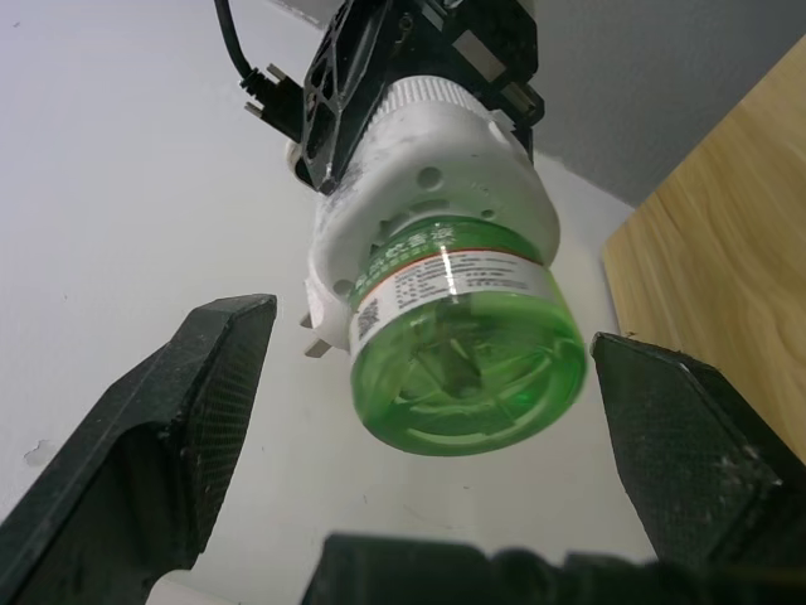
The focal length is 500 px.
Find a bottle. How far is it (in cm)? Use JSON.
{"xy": [480, 333], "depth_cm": 9.3}
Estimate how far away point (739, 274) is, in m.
0.39
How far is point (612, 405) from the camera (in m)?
0.10
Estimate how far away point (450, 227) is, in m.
0.10
